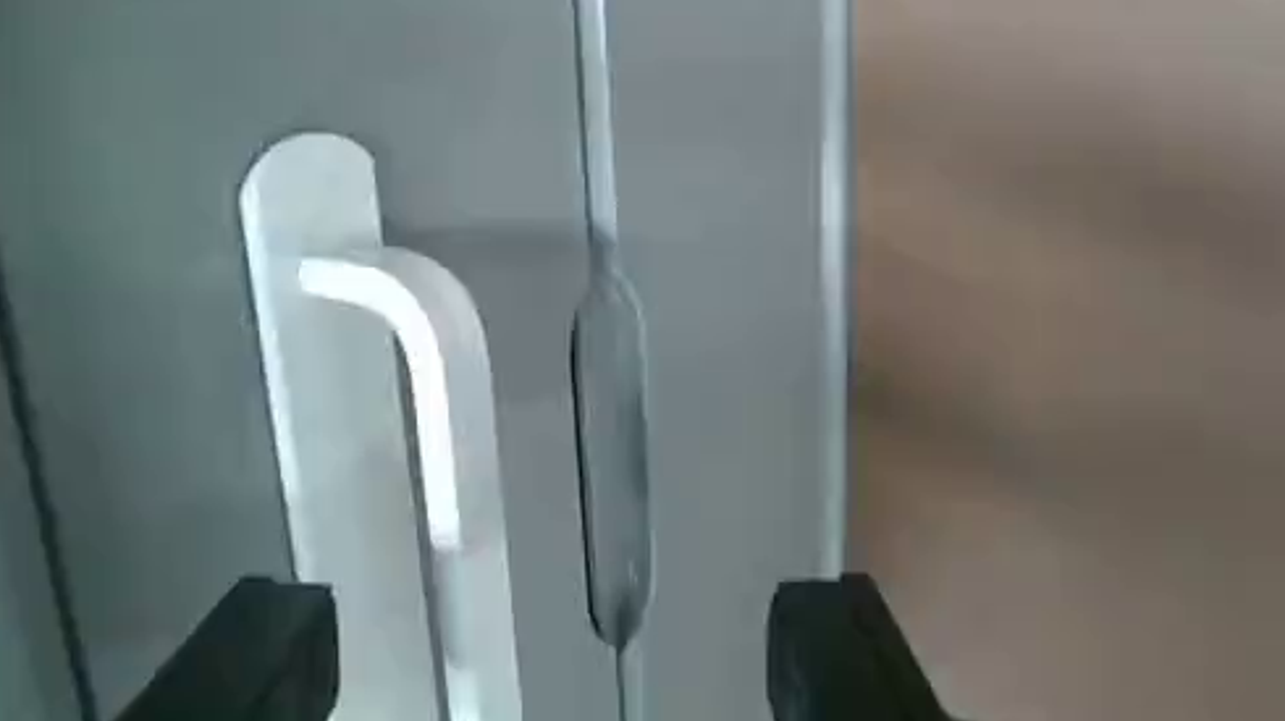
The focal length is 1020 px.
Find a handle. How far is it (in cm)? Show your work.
Position in the image: (415, 567)
Endpoints: (292, 533), (503, 503)
Apparent span = √((503 − 292)² + (533 − 503)²) = 213 px
True span ≈ 3.9 cm
Depth = focal length × true span / apparent span = 1020 × 3.9 / 213 = 18.7 cm
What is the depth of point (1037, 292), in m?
0.365
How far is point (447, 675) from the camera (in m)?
0.194
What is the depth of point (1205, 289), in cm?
33.6
